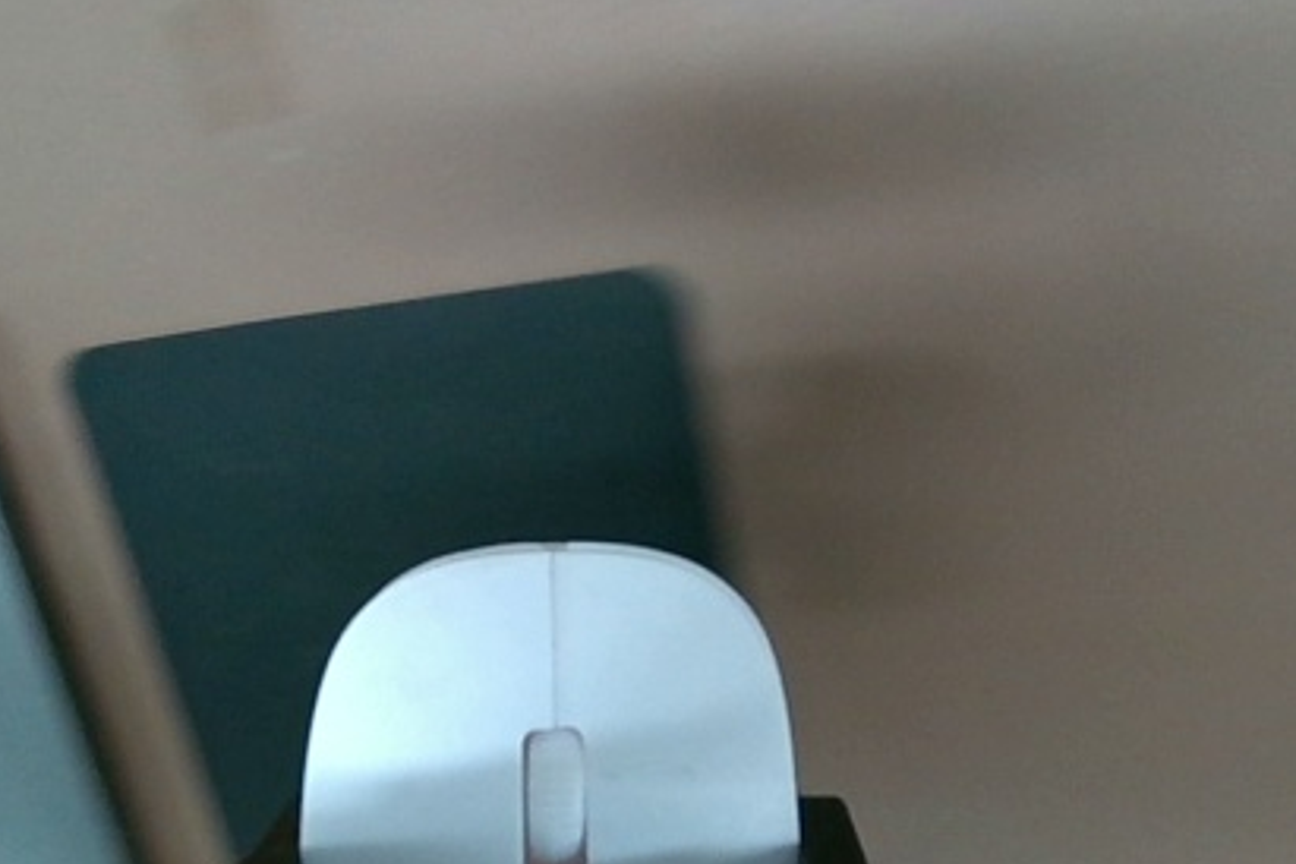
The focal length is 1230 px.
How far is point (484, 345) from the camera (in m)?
0.300
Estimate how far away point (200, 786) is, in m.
0.356
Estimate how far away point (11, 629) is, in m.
0.332
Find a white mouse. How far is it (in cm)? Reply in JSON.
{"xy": [550, 789], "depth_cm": 14.0}
